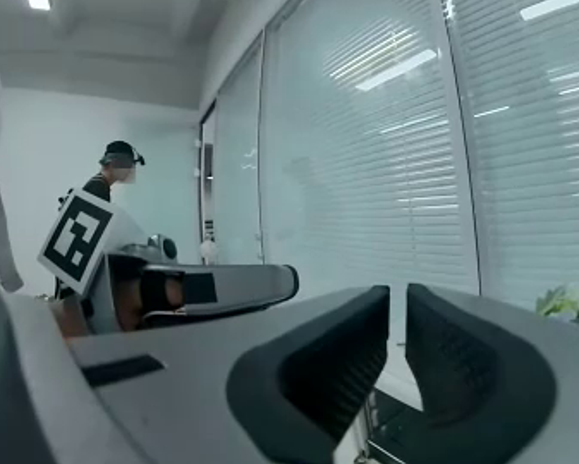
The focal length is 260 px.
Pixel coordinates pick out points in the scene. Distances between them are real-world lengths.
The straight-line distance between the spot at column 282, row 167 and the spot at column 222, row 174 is 112.7 centimetres.
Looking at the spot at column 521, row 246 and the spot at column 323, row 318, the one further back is the spot at column 521, row 246.
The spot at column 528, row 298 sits 35.3 centimetres from the camera.
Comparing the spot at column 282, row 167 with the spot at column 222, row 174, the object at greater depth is the spot at column 222, row 174.
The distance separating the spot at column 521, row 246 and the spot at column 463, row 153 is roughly 22.0 centimetres.
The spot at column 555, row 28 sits 19.2 centimetres from the camera.
